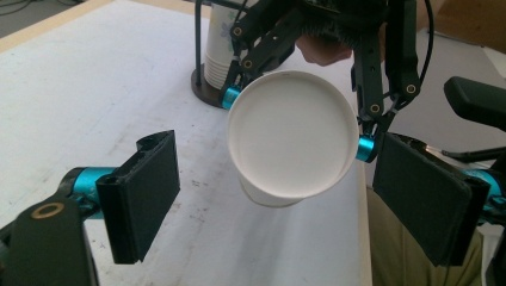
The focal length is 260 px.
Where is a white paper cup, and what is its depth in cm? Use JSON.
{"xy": [294, 126], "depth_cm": 13.9}
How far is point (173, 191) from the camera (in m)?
0.099
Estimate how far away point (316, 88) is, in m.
0.139
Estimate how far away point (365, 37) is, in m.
0.150
